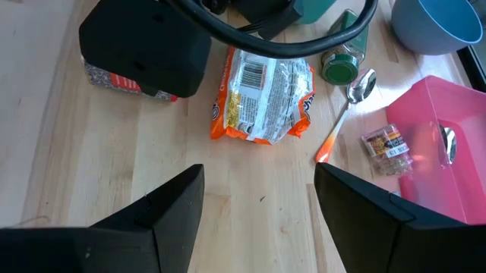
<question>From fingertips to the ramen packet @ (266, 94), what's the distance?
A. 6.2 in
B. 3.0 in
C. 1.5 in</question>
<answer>A.</answer>
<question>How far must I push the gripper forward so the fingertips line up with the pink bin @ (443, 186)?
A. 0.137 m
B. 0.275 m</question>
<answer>A.</answer>
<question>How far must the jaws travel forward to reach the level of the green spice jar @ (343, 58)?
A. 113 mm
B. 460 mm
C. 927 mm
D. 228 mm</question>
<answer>D.</answer>
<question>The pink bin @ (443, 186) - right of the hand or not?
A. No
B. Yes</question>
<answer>B.</answer>
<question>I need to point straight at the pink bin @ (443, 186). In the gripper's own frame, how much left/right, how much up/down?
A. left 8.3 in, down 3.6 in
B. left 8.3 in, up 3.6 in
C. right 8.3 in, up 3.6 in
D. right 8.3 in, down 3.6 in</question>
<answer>D.</answer>
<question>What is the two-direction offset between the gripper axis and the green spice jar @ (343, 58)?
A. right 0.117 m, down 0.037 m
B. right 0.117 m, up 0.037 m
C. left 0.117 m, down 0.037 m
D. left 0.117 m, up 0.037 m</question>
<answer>B.</answer>
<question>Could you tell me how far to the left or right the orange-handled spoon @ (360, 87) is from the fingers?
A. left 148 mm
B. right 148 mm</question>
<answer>B.</answer>
